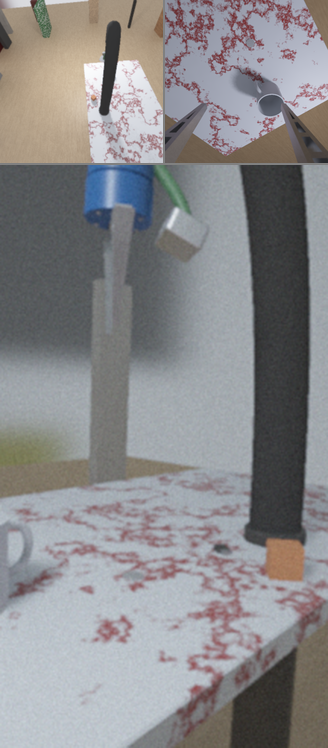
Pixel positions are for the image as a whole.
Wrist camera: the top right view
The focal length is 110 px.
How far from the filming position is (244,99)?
41.6 cm

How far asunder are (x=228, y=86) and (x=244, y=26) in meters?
0.20

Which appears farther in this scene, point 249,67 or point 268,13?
point 249,67

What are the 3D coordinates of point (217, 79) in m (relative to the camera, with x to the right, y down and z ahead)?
(-0.100, -0.008, 0.390)

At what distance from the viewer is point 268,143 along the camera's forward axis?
4.905ft

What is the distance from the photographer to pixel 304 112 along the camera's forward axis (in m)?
0.42

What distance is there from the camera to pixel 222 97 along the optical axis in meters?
0.42

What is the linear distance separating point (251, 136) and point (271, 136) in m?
1.10

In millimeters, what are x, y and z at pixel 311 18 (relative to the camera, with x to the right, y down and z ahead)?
(182, -178, 292)

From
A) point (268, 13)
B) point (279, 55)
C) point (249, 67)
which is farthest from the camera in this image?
point (249, 67)

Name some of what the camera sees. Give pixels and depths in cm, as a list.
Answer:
- mug [269, 101]: 40.7 cm
- coin [250, 43]: 33.1 cm

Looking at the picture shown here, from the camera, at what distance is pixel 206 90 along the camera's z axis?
16.19 inches

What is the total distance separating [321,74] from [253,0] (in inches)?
12.40

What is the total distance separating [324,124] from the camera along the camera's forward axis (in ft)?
4.26

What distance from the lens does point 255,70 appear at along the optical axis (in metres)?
0.37

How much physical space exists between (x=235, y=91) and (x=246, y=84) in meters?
0.05

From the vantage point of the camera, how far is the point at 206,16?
0.31m
